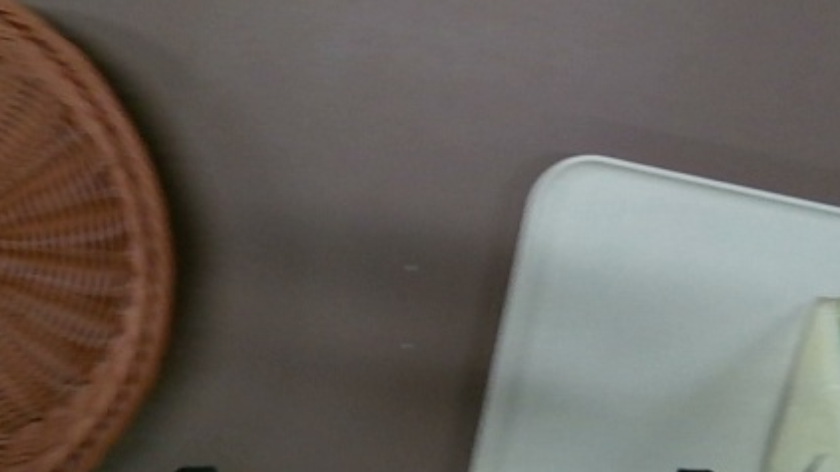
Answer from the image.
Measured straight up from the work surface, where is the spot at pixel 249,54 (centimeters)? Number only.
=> 0.0
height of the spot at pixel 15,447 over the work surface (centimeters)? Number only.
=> 2.3
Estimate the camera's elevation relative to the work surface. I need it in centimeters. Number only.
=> 42.8
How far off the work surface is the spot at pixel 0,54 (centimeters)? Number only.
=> 1.6
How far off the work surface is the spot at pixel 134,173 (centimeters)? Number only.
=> 5.2
